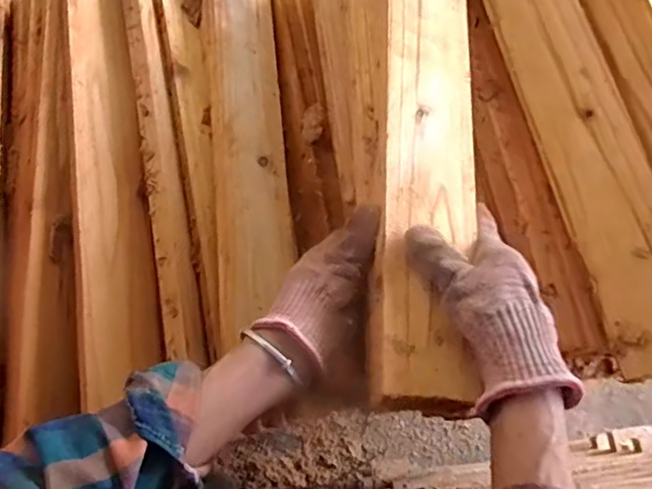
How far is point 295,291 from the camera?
0.435 metres

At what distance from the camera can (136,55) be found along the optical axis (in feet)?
1.810

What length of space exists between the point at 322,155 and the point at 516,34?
0.685 feet

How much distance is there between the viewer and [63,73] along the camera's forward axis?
55.8 centimetres

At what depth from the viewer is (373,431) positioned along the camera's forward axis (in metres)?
1.319

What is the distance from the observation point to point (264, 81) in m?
0.593

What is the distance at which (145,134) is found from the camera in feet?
1.768

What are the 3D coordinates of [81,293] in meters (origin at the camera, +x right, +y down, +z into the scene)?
(-0.215, 0.044, 0.485)

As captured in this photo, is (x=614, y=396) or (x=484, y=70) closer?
(x=484, y=70)

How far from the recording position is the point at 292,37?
24.69 inches

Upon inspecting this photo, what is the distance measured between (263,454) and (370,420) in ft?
0.822

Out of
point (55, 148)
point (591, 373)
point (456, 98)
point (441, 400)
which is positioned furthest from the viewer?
point (591, 373)

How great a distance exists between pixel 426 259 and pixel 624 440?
0.782 meters

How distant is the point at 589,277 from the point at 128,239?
404 mm

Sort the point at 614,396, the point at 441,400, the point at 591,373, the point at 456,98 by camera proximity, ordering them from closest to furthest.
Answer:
the point at 441,400 → the point at 456,98 → the point at 591,373 → the point at 614,396

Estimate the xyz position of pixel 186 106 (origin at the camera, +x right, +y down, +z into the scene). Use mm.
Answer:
(-144, -143, 578)

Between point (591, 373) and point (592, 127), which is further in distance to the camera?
point (591, 373)

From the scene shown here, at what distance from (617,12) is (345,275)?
33.7 centimetres

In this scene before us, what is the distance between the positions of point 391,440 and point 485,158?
92.7 cm

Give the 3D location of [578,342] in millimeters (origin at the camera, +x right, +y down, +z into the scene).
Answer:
(204, 80, 505)

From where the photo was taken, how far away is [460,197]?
1.478ft

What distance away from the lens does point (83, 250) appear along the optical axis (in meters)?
0.495

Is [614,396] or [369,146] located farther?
[614,396]
